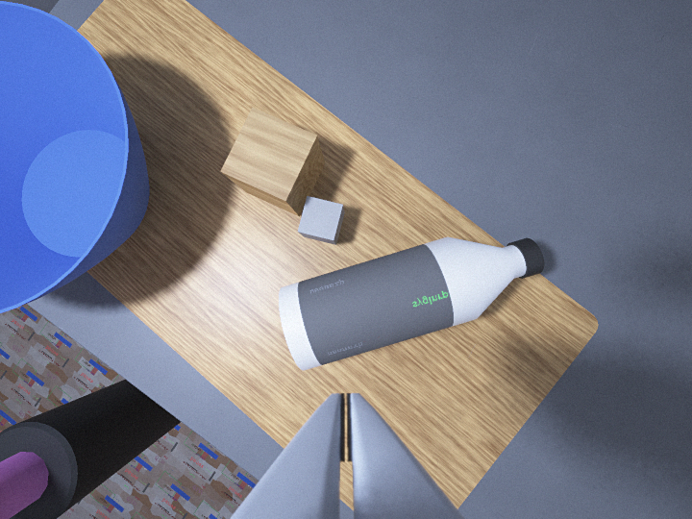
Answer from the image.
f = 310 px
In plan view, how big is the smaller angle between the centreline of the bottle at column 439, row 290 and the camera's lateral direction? approximately 17 deg
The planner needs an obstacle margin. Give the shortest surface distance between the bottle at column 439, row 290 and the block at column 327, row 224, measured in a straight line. approximately 25 mm
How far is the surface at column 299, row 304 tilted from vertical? approximately 60 deg
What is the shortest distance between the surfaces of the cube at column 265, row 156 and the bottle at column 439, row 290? approximately 61 mm
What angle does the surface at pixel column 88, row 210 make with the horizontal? approximately 0 deg
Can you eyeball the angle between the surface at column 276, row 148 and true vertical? approximately 90 deg
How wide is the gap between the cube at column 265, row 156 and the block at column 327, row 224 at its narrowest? approximately 6 mm
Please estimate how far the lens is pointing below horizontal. approximately 85 deg
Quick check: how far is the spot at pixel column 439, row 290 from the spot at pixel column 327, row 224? approximately 106 mm
